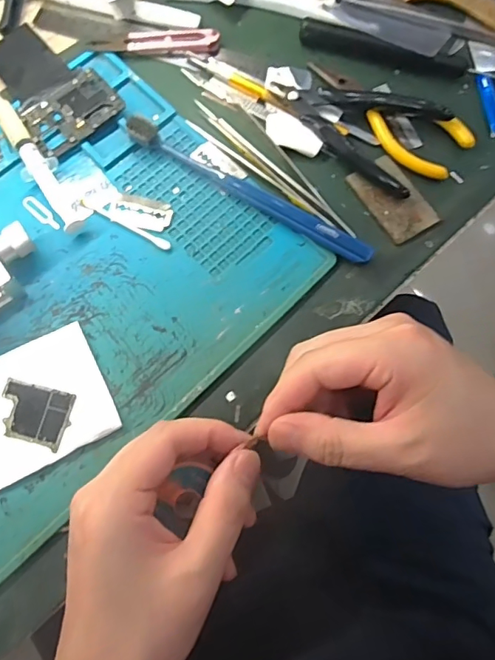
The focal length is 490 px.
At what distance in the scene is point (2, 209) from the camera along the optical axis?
1.032 feet

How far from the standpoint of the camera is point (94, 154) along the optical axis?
33.2 cm

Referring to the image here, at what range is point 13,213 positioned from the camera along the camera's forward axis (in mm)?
317

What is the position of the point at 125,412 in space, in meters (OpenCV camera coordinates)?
(-0.073, 0.049, 0.295)

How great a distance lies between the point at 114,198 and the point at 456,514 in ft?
1.543

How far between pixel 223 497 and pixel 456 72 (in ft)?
1.110

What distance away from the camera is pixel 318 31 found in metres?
0.362

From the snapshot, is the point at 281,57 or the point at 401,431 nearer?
the point at 401,431

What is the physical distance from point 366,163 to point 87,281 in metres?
0.207

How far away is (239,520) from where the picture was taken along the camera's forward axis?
229 mm

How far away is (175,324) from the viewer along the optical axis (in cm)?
31.1

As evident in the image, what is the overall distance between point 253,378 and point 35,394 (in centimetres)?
13.2

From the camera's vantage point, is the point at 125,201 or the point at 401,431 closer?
the point at 401,431

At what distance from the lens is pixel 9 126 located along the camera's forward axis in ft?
1.059

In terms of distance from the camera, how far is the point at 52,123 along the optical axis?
33.4 cm

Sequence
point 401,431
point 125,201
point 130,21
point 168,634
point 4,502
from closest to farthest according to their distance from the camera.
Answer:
point 168,634, point 401,431, point 4,502, point 125,201, point 130,21

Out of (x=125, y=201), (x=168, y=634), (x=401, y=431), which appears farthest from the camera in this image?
(x=125, y=201)

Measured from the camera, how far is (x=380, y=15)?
0.377 metres

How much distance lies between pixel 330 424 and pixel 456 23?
0.342 metres

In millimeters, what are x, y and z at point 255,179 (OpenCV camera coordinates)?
(5, -105, 339)

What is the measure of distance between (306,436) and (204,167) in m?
0.201

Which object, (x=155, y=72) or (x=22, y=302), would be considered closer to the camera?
(x=22, y=302)

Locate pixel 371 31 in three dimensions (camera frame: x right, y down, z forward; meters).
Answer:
(0.092, -0.225, 0.369)
